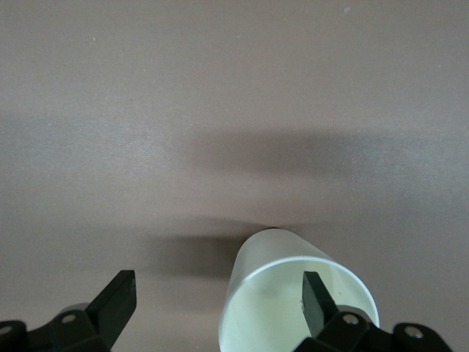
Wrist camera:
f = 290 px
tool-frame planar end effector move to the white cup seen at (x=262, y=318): right: 28 mm, down: 36 mm
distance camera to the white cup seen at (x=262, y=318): 194 mm
